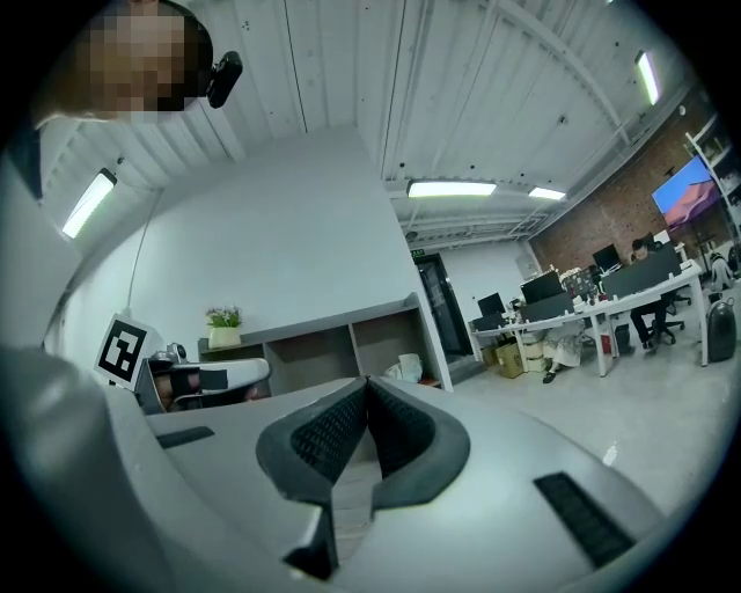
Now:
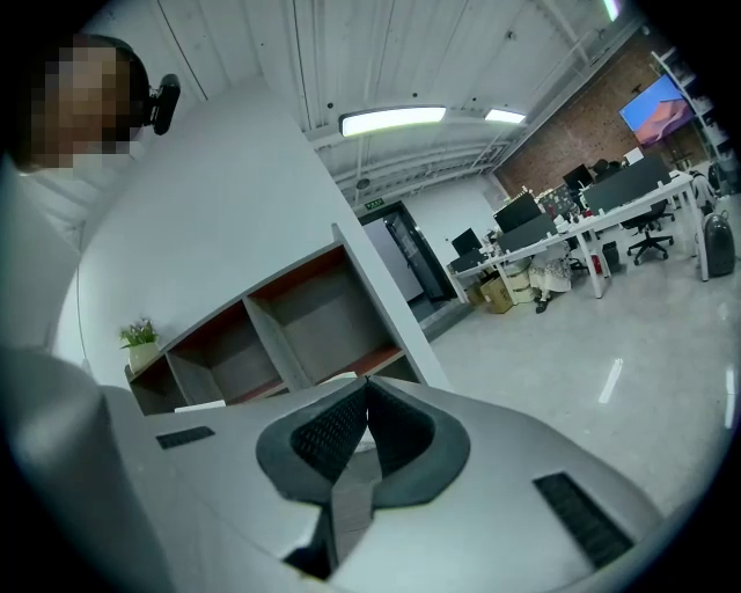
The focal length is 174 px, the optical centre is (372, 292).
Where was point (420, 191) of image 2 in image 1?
[458, 248]
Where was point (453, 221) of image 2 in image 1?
[482, 281]
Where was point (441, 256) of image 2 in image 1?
[465, 312]
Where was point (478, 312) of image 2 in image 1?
[490, 372]
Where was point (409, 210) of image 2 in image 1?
[444, 262]
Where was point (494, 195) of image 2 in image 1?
[526, 263]
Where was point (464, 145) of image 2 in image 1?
[506, 214]
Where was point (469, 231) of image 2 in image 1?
[496, 295]
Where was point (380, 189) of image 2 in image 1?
[423, 240]
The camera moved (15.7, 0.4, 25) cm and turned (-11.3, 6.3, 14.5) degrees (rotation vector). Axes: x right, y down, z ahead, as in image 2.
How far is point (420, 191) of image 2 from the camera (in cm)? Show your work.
Same point in image 1: (458, 248)
Lens distortion: too large to triangulate
Depth ≈ 363.9 cm
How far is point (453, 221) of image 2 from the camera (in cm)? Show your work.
Same point in image 1: (482, 281)
Lens distortion: too large to triangulate
Depth ≈ 363.9 cm
